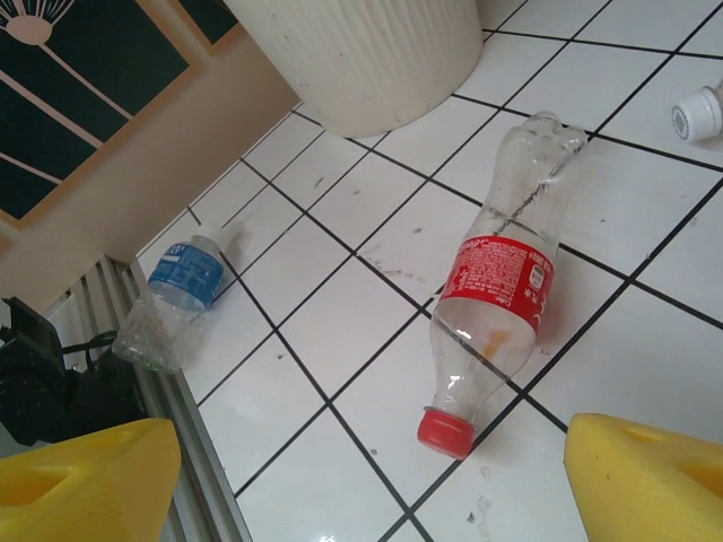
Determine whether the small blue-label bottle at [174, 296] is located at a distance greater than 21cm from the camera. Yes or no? Yes
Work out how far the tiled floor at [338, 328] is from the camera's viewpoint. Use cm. 37.4cm, roughly.
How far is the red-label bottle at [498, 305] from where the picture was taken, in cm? The red-label bottle at [498, 305] sits about 25.0cm away.
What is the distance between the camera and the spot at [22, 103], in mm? It's 530mm away.
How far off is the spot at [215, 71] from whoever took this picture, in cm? About 63.1cm.
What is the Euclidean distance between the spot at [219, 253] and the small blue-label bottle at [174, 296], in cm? approx 9.7cm
